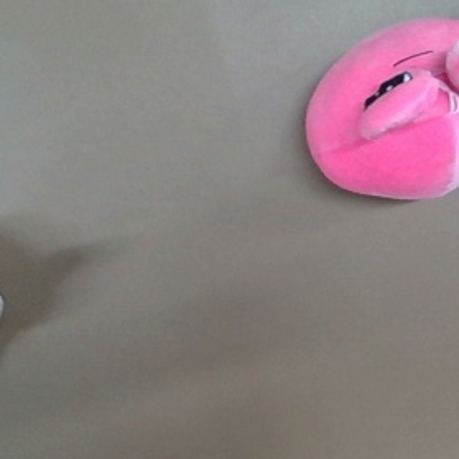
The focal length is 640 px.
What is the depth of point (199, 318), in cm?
70.9
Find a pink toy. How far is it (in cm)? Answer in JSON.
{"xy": [412, 111], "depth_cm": 45.0}
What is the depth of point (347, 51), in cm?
56.6
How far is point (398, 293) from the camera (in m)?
0.699
